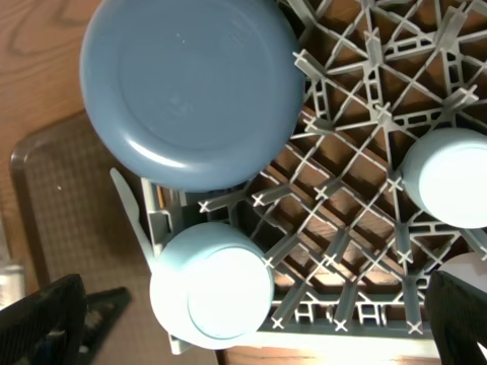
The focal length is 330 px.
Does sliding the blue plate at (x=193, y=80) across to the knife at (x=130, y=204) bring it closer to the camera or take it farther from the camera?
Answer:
farther
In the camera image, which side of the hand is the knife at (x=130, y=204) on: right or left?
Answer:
left
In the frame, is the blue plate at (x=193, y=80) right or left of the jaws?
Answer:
left
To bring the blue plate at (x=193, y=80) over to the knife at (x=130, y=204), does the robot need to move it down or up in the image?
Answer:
down
